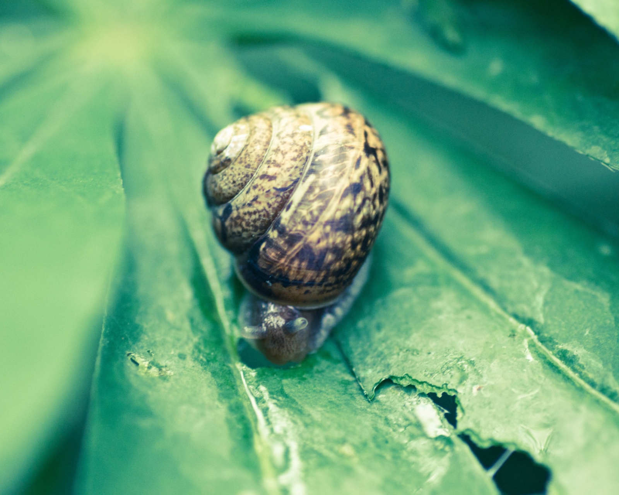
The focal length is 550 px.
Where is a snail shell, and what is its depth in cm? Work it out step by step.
Position in the image: (298, 200)
Edge pixels: (284, 318), (303, 105)
Apparent size = sqrt((303 - 284)^2 + (318 - 105)^2) = 214 px
Real size: about 2.2 cm
Distance from the camera = focal length * real size / apparent size = 550 * 2.2 / 214 = 5.7 cm
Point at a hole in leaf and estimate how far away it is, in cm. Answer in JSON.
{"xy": [511, 469], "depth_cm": 4.8}
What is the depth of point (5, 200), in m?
0.045
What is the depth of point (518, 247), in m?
0.057
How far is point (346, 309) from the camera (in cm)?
5.9
